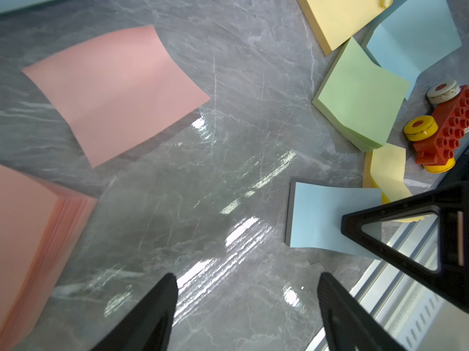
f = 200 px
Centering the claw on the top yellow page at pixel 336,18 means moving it 8 cm right and 13 cm up.
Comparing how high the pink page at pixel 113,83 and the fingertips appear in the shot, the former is higher.
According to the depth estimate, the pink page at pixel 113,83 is 13 cm from the camera.
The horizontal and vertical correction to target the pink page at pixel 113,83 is 9 cm left and 8 cm up.
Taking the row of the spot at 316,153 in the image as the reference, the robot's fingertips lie below it.
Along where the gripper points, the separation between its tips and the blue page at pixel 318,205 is 8 cm.
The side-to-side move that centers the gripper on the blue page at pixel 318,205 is 6 cm right.
